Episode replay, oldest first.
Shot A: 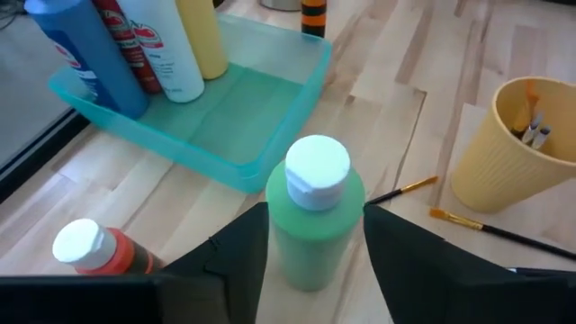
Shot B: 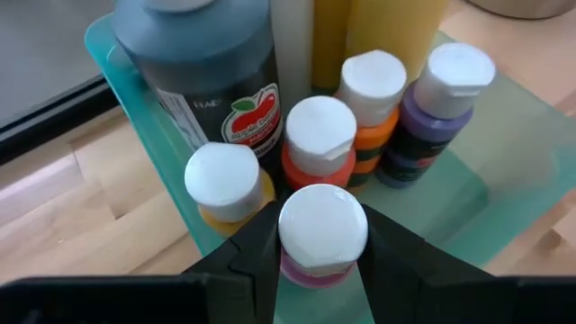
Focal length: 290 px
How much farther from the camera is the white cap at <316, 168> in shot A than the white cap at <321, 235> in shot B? 3.0 cm
